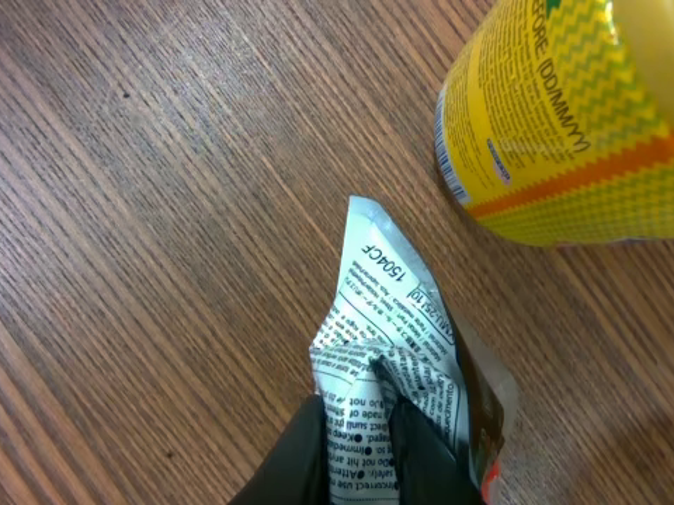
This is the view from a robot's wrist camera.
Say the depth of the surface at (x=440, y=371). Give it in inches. That's 3.6 inches.
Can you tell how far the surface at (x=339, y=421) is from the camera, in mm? Depth: 85 millimeters.
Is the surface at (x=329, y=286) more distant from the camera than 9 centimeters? Yes.
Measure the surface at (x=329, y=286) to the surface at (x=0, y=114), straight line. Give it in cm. It comes to 9.1 centimeters.
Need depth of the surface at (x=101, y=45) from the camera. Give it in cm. The camera is 11.7 centimeters from the surface at (x=101, y=45).
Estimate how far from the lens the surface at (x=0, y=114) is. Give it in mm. The depth is 115 millimeters.
